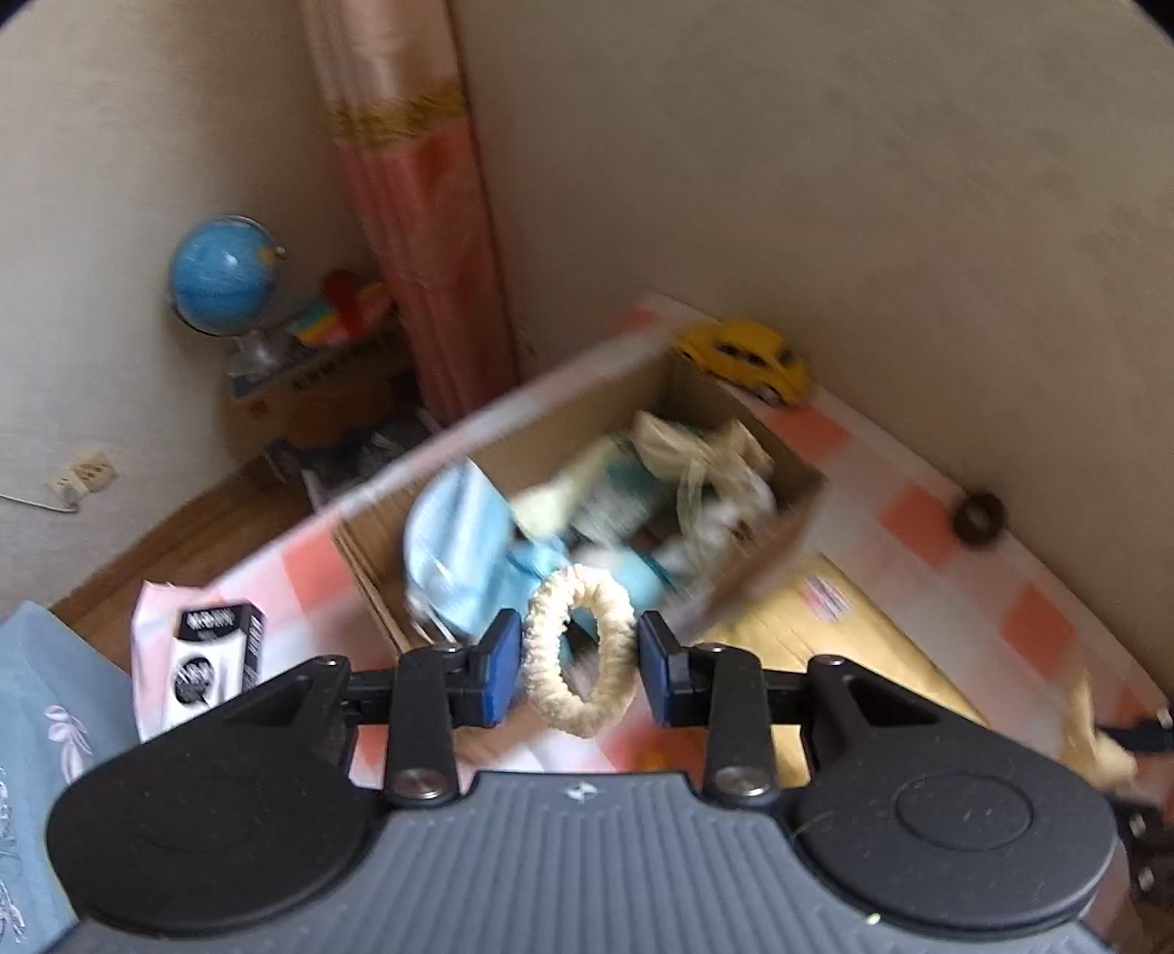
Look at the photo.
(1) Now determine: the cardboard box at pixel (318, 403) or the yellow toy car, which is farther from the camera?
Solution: cardboard box
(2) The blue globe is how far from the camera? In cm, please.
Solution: 67.7
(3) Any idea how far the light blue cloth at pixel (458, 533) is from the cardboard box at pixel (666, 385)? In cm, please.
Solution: 16.7
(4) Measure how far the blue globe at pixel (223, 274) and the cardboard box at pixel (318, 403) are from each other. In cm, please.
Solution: 29.5
